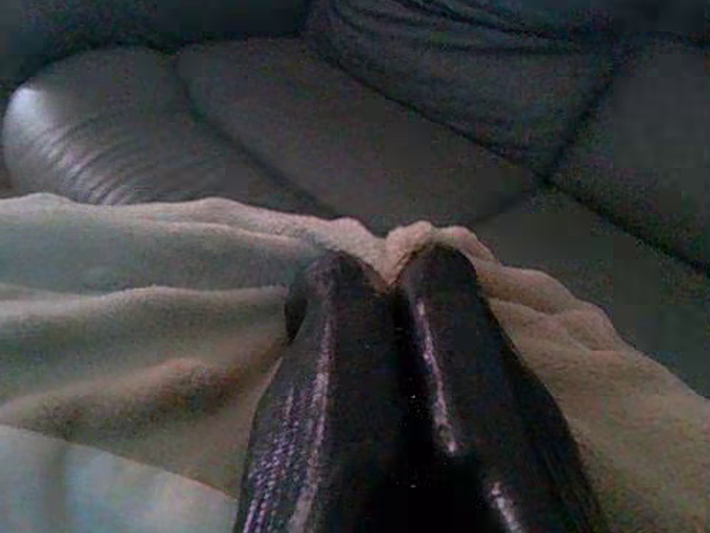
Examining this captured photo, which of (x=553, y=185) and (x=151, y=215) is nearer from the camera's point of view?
(x=151, y=215)

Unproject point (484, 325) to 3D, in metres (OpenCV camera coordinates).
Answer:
(0.016, 0.007, 0.074)

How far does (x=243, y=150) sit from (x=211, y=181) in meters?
0.09

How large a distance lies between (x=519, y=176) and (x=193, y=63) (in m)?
0.52

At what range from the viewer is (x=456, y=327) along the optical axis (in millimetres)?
72

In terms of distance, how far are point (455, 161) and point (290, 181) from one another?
0.25 m

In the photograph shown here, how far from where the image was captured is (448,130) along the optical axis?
88.0 centimetres

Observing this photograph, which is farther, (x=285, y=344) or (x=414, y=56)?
(x=414, y=56)

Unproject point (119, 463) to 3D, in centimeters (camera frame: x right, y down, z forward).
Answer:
(-3.2, 2.7, 8.0)

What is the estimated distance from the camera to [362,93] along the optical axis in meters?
0.90

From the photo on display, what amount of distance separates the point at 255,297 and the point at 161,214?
0.04 m

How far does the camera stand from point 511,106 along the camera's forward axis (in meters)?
0.84

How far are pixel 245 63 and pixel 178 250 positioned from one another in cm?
84.1

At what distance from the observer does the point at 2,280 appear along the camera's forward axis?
4.56 inches

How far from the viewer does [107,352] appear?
97mm

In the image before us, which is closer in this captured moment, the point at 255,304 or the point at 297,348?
the point at 297,348

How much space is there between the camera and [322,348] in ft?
0.22

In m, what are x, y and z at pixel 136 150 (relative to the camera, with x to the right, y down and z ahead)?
(-0.264, -0.140, 0.686)

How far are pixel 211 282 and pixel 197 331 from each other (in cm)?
1.4

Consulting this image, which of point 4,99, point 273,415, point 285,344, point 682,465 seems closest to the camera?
point 273,415

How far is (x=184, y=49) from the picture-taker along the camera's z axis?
0.89m

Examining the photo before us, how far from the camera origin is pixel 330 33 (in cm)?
94.4

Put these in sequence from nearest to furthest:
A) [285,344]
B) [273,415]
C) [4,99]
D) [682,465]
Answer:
[273,415], [682,465], [285,344], [4,99]
